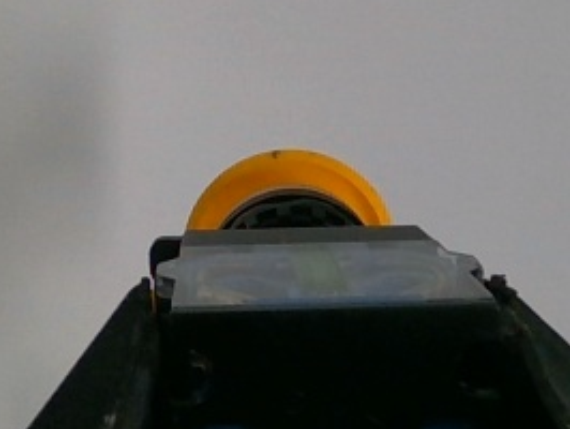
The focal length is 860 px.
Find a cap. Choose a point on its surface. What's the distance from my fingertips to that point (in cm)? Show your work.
Where the fingertips would meet: pixel (306, 320), depth ≈ 10.2 cm
Cap: pixel (292, 189), depth ≈ 13.1 cm
Forward = object depth - fingertip depth = 13.1 - 10.2 = 2.9 cm
Right of the fingertips ≈ 0.0 cm
Down from the fingertips ≈ -1.4 cm
Total distance = √(forward² + right² + down²) = √(2.9² + 0.0² + (-1.4)²) = 3.2 cm
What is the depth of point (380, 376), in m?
0.081
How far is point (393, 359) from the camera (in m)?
0.081
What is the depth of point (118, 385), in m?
0.079
